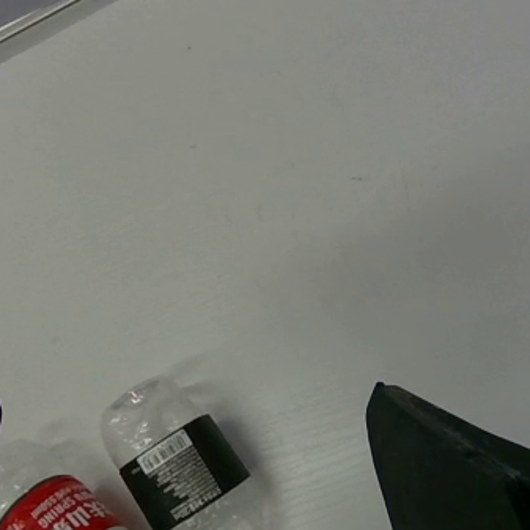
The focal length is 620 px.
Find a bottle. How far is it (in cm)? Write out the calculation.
Pixel: (186, 477)
Endpoints: (151, 525), (246, 469)
Apparent size = sqrt((246 - 151)**2 + (525 - 469)**2) = 110 px
Real size ~ 5.9 cm
Distance from the camera = focal length * real size / apparent size = 620 * 5.9 / 110 = 33.3 cm
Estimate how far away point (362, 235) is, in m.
0.39
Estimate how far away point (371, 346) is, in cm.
36.5
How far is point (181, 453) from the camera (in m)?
0.33
